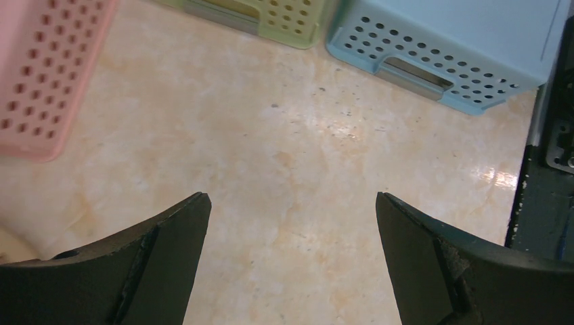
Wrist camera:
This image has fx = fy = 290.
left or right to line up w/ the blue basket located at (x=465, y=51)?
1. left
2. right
2
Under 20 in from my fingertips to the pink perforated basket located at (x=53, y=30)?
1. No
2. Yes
2
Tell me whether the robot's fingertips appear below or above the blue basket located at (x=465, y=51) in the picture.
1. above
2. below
2
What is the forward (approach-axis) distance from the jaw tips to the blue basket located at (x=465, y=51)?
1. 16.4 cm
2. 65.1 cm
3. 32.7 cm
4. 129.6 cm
1
